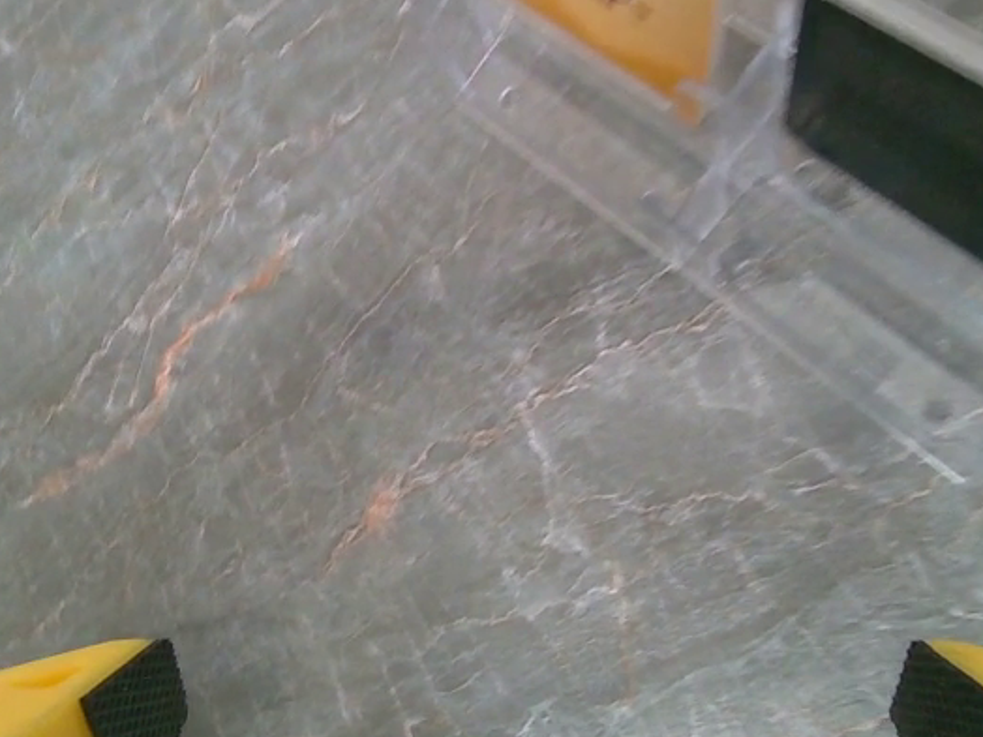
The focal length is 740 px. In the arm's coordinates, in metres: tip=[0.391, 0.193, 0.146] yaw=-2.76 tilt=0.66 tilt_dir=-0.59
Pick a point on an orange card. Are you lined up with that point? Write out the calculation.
Orange card: pixel (620, 2)
Going straight down, the gripper lands at: (713, 554)
Offset right in the image ≈ -0.010 m
Offset up in the image ≈ 0.138 m
Image right, in the arm's axes = (cos(yaw), sin(yaw)) = (cos(-2.76), sin(-2.76)) = (-0.928, -0.372)
Image up, in the arm's axes = (-sin(yaw), cos(yaw)) = (0.372, -0.928)
Move = offset right × image right + offset up × image up = -0.010 × (-0.928, -0.372) + 0.138 × (0.372, -0.928) = (0.061, -0.124) m
Goal = tip + move = (0.391, 0.193) + (0.061, -0.124) = (0.452, 0.069) m
Distance to move = √(0.061² + (-0.124)²) = 0.138 m
Lined up (within 0.02 m)? 0.138 ≥ 0.02, so no
